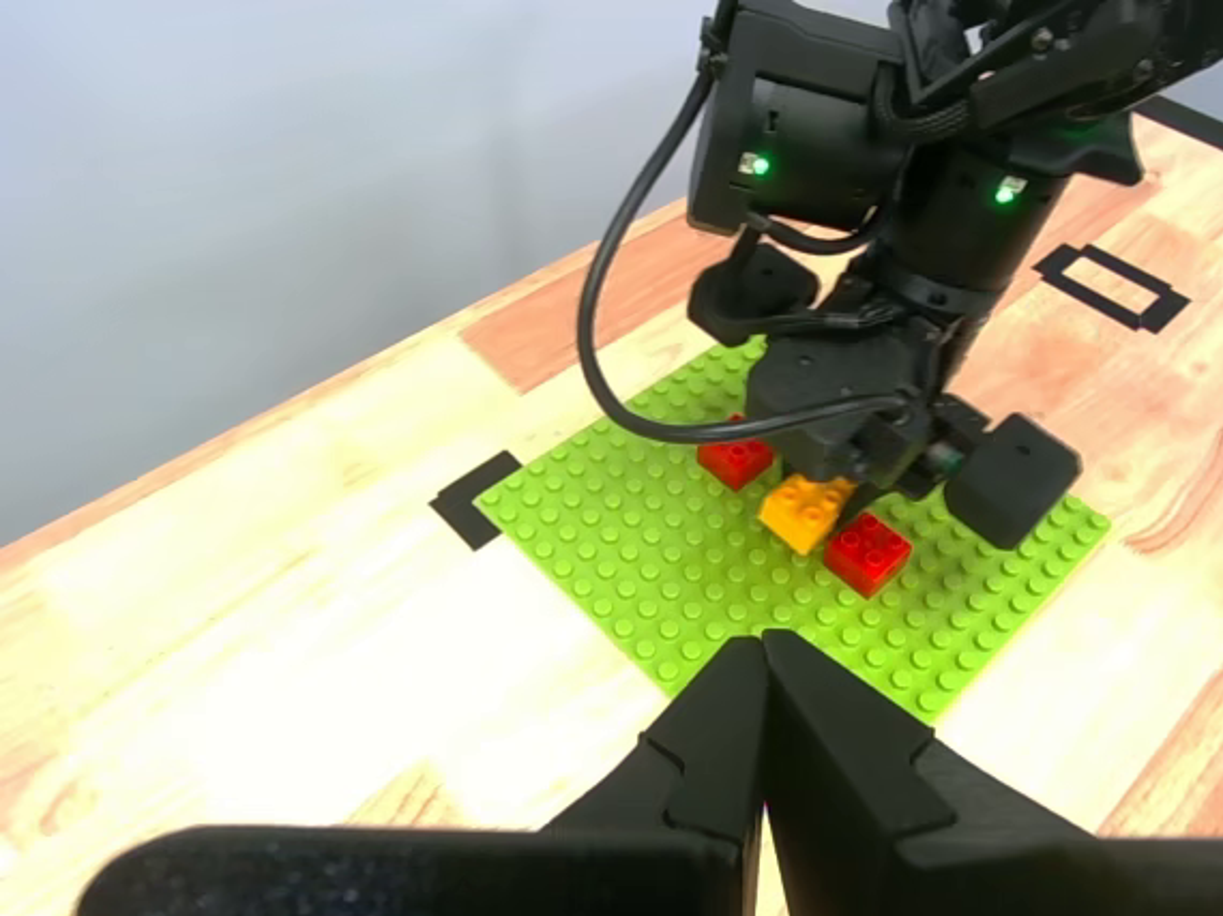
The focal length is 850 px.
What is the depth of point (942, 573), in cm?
44.6
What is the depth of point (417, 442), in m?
0.496
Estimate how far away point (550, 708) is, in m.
0.396
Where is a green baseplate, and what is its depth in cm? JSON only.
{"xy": [666, 556], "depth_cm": 44.6}
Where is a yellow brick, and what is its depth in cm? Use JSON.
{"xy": [803, 509], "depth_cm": 43.3}
